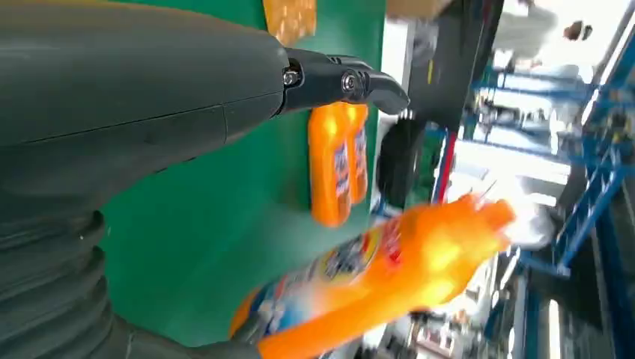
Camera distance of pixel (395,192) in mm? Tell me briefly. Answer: It's 1118 mm away.
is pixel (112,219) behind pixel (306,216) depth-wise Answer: no
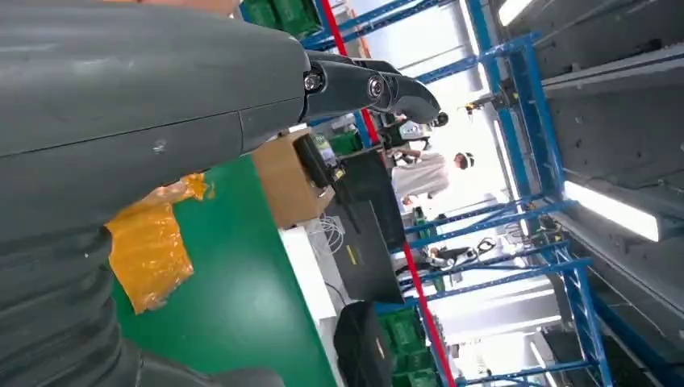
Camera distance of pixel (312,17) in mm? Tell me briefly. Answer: It's 1905 mm away.
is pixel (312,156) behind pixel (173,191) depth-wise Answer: yes
